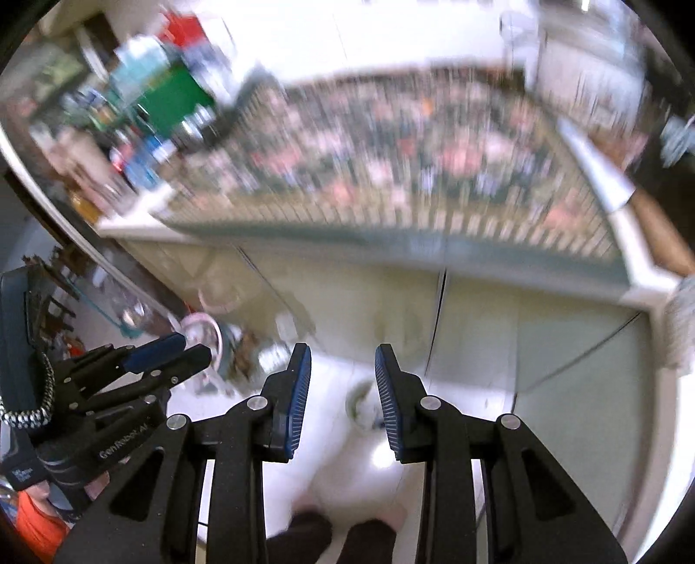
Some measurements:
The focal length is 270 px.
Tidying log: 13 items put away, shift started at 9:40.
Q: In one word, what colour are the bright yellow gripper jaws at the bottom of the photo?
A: Black
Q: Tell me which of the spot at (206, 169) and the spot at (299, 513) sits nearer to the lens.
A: spot at (206, 169)
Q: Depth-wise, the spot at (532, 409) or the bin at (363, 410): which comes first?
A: spot at (532, 409)
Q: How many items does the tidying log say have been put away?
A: The log says 13 items have been put away.
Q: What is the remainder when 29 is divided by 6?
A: The remainder is 5.
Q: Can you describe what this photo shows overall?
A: A wide, slightly blurry view looks down on a table covered with a patterned cloth, with assorted items crowded at its far left end. Black gripper jaws reach in from the bottom, and a second black device is on the left. Below the table are a pale floor and a few containers.
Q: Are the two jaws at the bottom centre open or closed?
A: The two jaws are open, with a clear gap between them.
